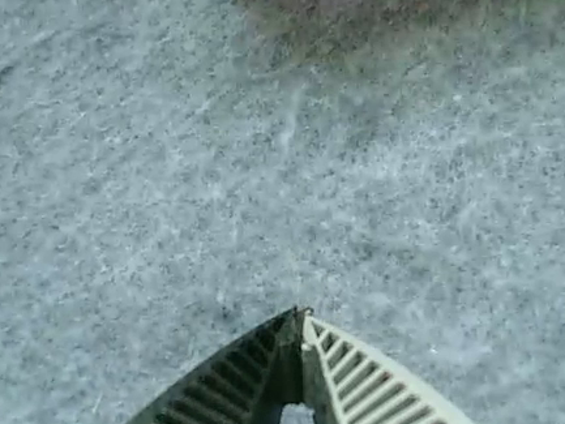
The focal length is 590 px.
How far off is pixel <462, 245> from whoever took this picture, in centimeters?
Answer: 13.8
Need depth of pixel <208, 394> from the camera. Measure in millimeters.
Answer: 102
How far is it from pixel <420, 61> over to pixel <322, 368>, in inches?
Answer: 3.3
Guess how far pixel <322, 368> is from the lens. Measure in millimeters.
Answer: 108
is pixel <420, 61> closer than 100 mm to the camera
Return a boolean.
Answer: False
